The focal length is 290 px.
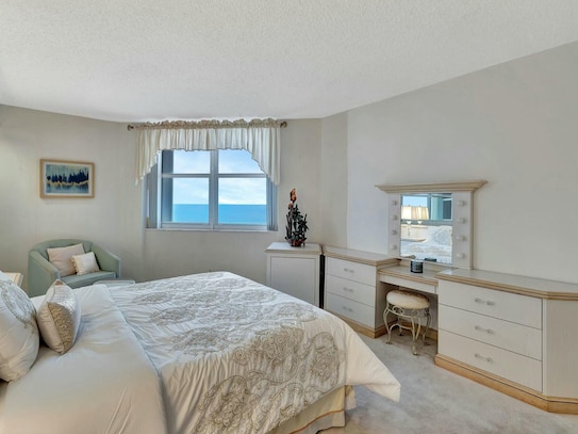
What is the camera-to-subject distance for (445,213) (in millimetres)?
2888

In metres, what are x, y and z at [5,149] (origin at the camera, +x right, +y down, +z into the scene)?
(-3.35, -0.79, 3.26)

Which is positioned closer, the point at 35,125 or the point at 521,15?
the point at 521,15

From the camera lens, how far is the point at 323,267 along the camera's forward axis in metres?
3.65

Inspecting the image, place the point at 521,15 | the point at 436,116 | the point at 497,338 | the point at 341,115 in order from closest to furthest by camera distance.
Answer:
1. the point at 521,15
2. the point at 497,338
3. the point at 436,116
4. the point at 341,115

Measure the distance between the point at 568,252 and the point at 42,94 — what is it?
4996 millimetres

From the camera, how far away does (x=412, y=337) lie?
306 cm

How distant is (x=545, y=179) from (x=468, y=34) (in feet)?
4.12

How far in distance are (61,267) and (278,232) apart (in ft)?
8.66

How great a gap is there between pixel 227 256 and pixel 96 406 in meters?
3.13

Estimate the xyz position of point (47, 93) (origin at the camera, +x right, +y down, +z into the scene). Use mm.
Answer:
(-2553, -1304, 2927)

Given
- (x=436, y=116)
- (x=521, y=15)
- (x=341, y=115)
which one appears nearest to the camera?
(x=521, y=15)

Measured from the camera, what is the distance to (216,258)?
4.13 m

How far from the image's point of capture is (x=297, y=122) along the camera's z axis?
3998 mm

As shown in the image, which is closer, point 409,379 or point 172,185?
point 409,379

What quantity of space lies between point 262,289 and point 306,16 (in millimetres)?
1929

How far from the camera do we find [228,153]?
4.21m

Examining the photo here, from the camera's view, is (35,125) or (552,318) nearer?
(552,318)

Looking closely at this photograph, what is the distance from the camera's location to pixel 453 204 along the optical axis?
2.81 metres

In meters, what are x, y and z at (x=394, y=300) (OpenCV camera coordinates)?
(0.96, 0.76, 2.77)

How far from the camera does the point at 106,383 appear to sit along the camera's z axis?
3.52 ft

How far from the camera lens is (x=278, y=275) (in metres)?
3.49

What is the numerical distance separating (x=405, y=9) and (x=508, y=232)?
76.5 inches
